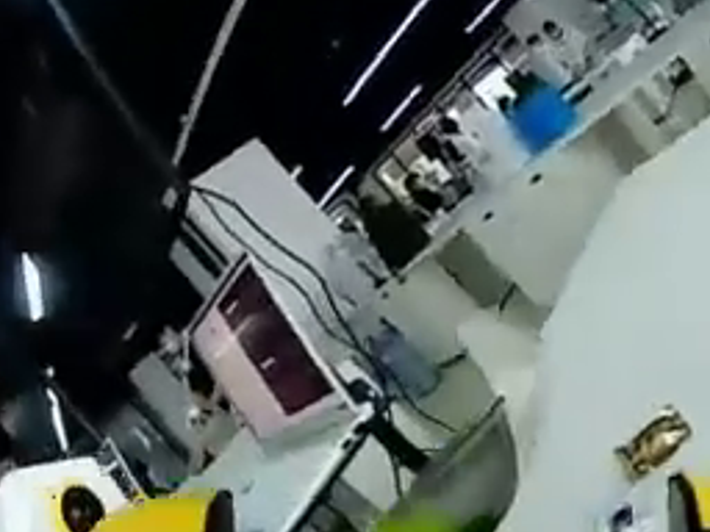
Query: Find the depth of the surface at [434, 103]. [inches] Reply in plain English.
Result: From the viewpoint of this photo, the surface at [434, 103] is 205 in away.
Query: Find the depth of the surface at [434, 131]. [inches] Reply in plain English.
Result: From the viewpoint of this photo, the surface at [434, 131] is 202 in away.
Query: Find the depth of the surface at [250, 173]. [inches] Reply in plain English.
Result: From the viewpoint of this photo, the surface at [250, 173] is 199 in away.
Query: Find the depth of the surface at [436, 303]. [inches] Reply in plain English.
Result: From the viewpoint of this photo, the surface at [436, 303] is 149 in away.
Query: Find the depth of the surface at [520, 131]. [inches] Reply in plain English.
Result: From the viewpoint of this photo, the surface at [520, 131] is 114 in away.
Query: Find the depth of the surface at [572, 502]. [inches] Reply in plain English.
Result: From the viewpoint of this photo, the surface at [572, 502] is 17 in away.
